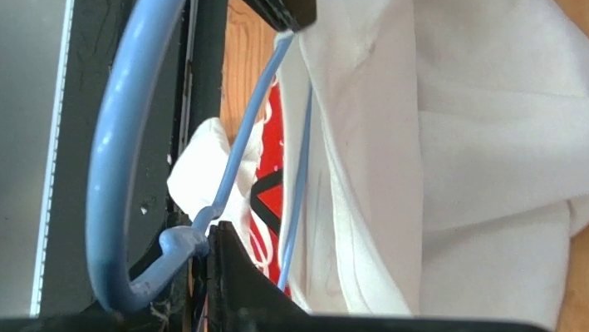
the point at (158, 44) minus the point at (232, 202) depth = -256 mm
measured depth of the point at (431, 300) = 296 mm
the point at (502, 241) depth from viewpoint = 292 mm
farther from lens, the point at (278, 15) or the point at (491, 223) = the point at (491, 223)
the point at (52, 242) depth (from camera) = 423 mm
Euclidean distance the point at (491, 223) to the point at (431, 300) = 50 mm
